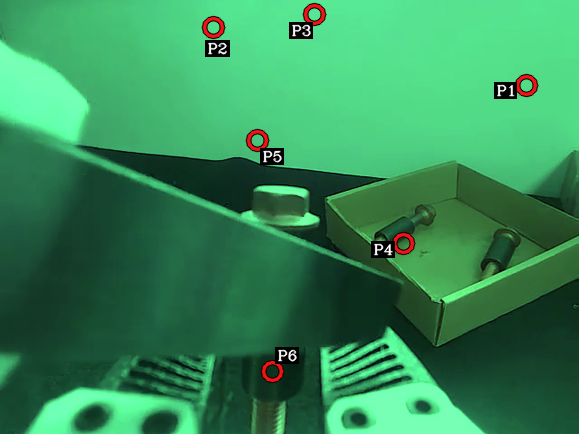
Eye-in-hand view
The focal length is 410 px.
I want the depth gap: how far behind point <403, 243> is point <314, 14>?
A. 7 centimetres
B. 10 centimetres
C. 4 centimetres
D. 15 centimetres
A
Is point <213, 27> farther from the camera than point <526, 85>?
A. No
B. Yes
B
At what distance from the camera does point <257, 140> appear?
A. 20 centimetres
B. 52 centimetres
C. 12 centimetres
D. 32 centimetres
B
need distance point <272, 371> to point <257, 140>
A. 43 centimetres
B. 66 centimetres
A
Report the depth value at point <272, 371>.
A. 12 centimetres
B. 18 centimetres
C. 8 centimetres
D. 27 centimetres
A
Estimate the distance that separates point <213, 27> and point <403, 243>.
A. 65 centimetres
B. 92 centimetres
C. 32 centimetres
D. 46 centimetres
C
